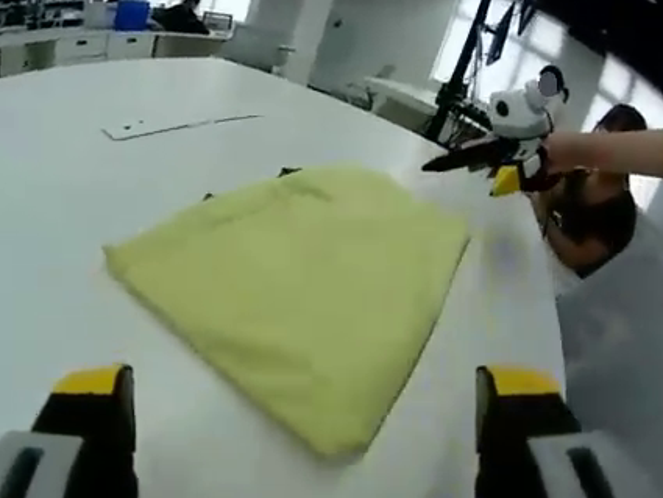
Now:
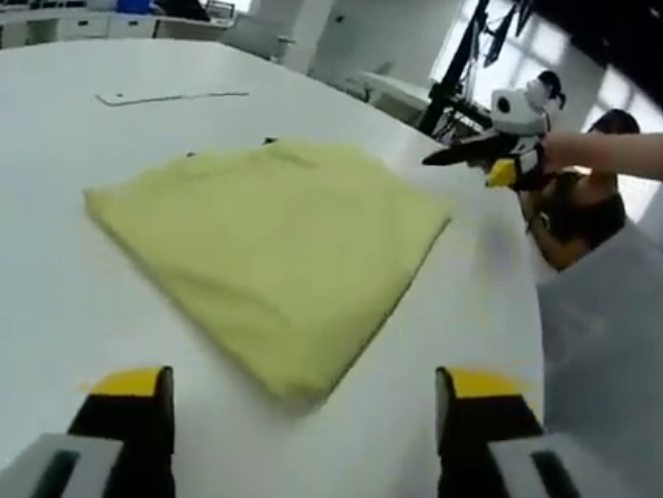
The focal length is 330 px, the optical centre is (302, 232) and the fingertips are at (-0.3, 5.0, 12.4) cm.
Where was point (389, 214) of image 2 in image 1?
[412, 243]
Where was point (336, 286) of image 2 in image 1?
[369, 331]
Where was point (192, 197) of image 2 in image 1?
[214, 245]
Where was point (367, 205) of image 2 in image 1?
[390, 235]
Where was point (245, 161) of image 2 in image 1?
[266, 199]
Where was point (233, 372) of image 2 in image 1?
[276, 433]
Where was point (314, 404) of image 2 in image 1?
[357, 455]
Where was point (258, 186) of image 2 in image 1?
[280, 226]
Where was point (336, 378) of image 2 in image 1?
[376, 427]
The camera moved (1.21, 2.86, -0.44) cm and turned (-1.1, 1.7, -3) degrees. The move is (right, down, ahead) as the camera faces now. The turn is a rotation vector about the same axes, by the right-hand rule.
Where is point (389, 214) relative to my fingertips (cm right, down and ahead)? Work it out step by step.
Same point in image 1: (412, 243)
Lens distortion: small
Corrected for the turn = (412, 243) rotated by (1.1, -1.7, 3) degrees = (401, 242)
Shift in y = 242 - 214 = 28 px
Pixels from centre = 242 - 232 = 10 px
Depth = (focal length * move down - pixels from centre * move ahead) / shift = (330 * 2.86 - 10 * (-0.44)) / 28 = (943.8 - (-4.4)) / 28 = 948.2 / 28 = 33.9 cm
Right of the camera: about 9.1 cm
Down from the camera: about -1.9 cm
Offset = (right, down, depth) - fingertips = (9.1, -1.9, 33.9) - (-0.3, 5.0, 12.4) = (9.4, -6.9, 21.5) cm
Between the fingers? no
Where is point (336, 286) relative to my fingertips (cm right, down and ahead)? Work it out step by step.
Same point in image 1: (369, 331)
Lens distortion: too large to triangulate
Depth by eye: about 21.9 cm
Right of the camera = (x - centre x) * depth / focal length = (336 - 302) * 21.9 / 330 = 2.3 cm
Down from the camera = (y - centre y) * depth / focal length = (286 - 232) * 21.9 / 330 = 3.6 cm
Offset = (right, down, depth) - fingertips = (2.3, 3.6, 21.9) - (-0.3, 5.0, 12.4) = (2.6, -1.4, 9.5) cm
Between the fingers? no
